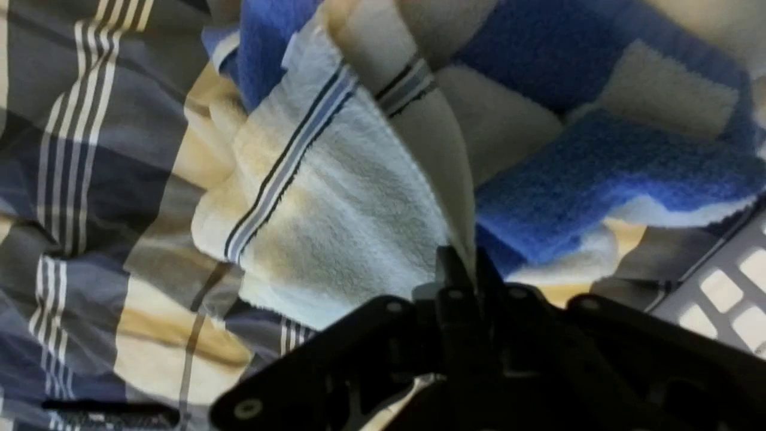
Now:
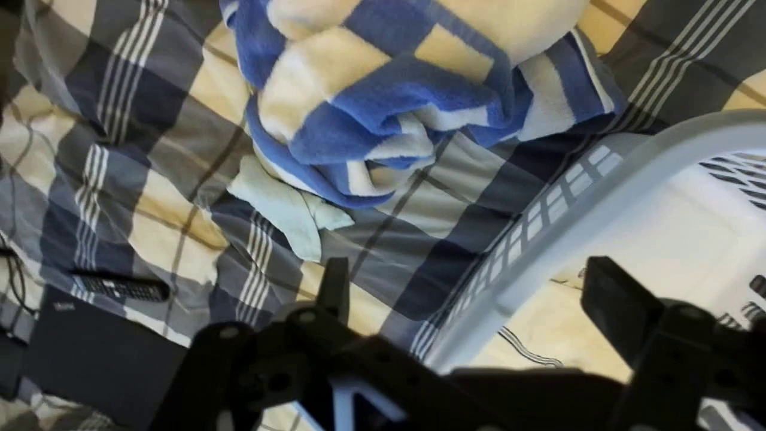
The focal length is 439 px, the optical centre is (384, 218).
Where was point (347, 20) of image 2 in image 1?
[466, 51]
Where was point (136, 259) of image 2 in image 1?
[128, 388]
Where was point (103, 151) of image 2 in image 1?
[57, 263]
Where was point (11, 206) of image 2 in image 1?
out of view
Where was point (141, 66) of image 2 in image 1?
[92, 143]
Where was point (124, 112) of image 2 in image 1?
[79, 210]
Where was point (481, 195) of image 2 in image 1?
[620, 265]
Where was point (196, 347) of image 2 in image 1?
on the gripper
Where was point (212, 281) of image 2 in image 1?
hidden
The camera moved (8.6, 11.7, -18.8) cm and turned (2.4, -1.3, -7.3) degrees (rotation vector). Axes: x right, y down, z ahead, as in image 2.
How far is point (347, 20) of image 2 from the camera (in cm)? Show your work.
Match in image 1: (466, 51)
Lens distortion: small
Without the rotation = (466, 51) rotated by (-2.4, 1.3, 7.3) degrees = (494, 83)
Parallax in x = 494 - 347 = 147 px
Pixels from centre = 494 - 384 = 110 px
Depth = (focal length · move right - pixels from centre · move ahead) / parallax = (439 · 8.6 - 110 · (-18.8)) / 147 = (3775.4 - (-2068)) / 147 = 5843.4 / 147 = 39.8 cm
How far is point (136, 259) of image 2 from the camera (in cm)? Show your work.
Match in image 1: (128, 388)
Lens distortion: small
Without the rotation = (128, 388) rotated by (-2.4, 1.3, 7.3) degrees = (117, 373)
Parallax in y = 373 - 259 = 114 px
Pixels from centre = 373 - 218 = 155 px
Depth = (focal length · move down - pixels from centre · move ahead) / parallax = (439 · 11.7 - 155 · (-18.8)) / 114 = (5136.3 - (-2914)) / 114 = 8050.3 / 114 = 70.6 cm
